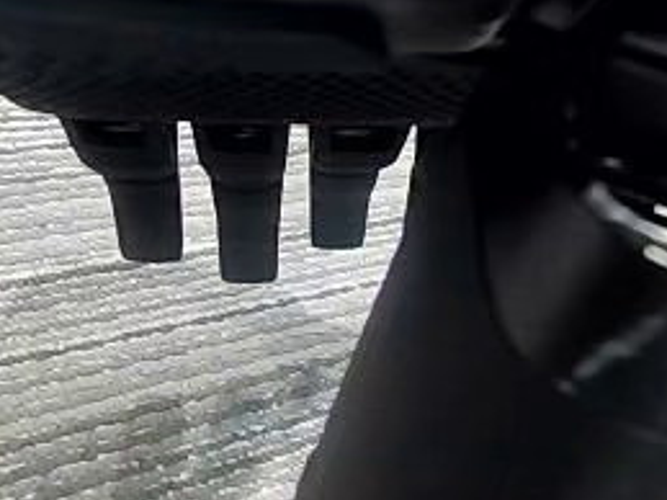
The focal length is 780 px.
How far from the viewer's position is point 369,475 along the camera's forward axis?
6.9cm

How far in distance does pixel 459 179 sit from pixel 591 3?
0.62 inches

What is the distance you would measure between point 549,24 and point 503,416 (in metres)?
0.029

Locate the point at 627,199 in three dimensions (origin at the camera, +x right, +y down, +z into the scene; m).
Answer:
(0.021, -0.004, 0.057)

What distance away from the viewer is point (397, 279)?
0.070m

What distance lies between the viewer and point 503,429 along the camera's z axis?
5.9 centimetres

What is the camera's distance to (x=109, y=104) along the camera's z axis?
0.078 meters

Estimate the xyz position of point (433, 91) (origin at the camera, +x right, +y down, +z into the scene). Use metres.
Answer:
(0.009, -0.014, 0.071)

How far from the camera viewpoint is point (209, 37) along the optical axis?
0.200 feet

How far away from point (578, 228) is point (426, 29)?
0.060 ft

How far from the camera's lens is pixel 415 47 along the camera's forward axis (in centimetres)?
6.2

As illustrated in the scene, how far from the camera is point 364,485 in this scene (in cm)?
7.0

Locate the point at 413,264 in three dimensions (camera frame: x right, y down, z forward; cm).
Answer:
(0.7, 0.1, 6.7)

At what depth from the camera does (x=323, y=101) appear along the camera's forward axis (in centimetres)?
7.6

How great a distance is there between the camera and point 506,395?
5.8cm
